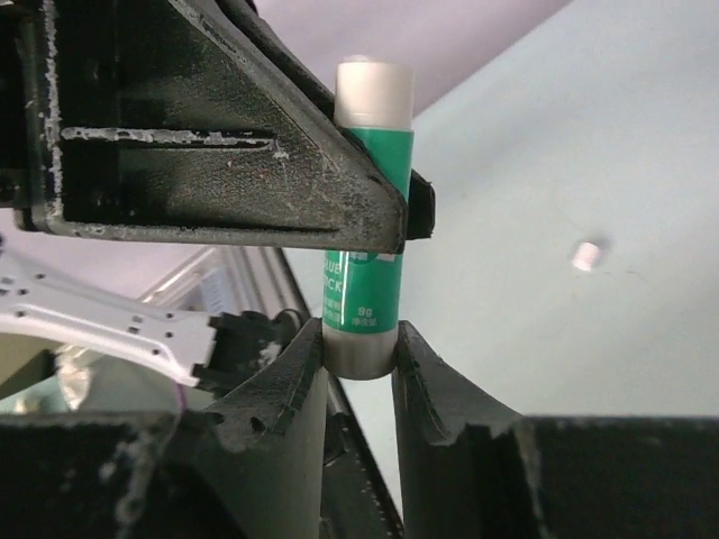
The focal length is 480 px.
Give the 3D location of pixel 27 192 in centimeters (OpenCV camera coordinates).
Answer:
(-7.8, -1.8, 11.3)

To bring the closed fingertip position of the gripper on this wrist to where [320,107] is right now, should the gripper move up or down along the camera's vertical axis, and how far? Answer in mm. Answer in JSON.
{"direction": "up", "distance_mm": 57}

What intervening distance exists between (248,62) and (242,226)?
35 millimetres

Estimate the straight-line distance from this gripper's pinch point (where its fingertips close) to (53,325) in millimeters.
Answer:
355

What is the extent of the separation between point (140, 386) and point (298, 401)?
68.8 centimetres

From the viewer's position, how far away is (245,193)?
0.358ft

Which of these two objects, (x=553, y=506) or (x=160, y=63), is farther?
(x=160, y=63)

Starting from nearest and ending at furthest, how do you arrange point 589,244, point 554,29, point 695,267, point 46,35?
1. point 46,35
2. point 695,267
3. point 589,244
4. point 554,29

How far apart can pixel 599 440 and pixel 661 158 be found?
1.816 ft

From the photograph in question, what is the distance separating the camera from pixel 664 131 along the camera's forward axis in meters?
0.50

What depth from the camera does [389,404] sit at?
1.643ft

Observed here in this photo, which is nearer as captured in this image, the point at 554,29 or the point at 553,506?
the point at 553,506

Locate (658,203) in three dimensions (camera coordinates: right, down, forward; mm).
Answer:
(293, -64, 468)

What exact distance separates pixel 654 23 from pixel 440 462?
2.262ft

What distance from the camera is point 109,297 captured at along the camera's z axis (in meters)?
0.42

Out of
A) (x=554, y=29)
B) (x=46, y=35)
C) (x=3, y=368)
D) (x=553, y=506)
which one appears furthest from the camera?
(x=3, y=368)

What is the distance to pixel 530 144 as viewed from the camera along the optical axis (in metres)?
0.57

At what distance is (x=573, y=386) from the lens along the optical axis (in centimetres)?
42.7

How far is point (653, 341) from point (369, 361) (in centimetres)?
38.9

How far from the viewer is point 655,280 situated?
43.7cm

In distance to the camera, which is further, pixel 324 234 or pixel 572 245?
pixel 572 245

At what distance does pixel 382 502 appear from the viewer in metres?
0.46

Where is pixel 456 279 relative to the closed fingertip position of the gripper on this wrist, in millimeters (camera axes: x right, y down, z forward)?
(107, -7, 383)

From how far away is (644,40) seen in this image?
56.5 cm

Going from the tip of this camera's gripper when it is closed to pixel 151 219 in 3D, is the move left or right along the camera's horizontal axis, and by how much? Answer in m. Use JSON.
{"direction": "left", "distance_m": 0.051}

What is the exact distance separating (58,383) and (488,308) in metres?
0.66

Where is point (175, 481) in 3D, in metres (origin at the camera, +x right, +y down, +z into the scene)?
(-0.014, 0.017, 0.038)
